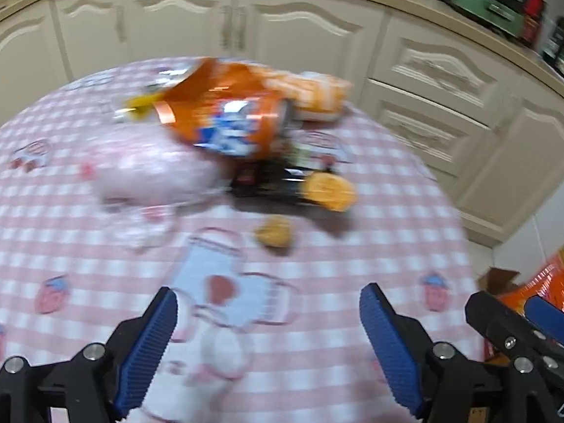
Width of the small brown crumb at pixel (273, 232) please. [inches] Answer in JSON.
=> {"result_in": 1.0}
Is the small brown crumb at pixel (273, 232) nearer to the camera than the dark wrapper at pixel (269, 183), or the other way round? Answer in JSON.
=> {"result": "small brown crumb"}
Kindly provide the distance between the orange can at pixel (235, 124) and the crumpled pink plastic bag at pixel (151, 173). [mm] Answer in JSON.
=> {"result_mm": 68}
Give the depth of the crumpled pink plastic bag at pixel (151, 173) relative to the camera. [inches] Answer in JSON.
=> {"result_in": 7.7}
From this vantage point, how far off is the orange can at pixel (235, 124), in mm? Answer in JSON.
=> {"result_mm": 208}
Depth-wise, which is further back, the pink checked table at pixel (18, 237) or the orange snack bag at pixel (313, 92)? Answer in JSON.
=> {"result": "orange snack bag"}
